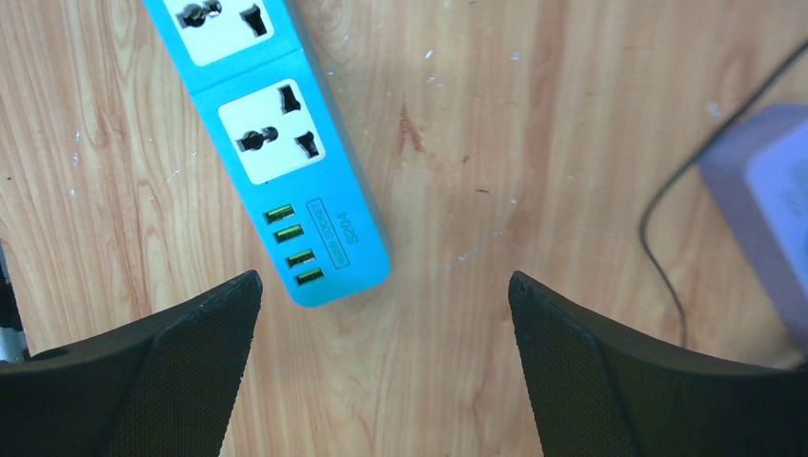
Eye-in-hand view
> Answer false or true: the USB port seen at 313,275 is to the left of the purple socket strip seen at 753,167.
True.
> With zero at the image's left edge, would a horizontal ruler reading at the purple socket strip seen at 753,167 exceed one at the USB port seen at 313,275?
Yes.
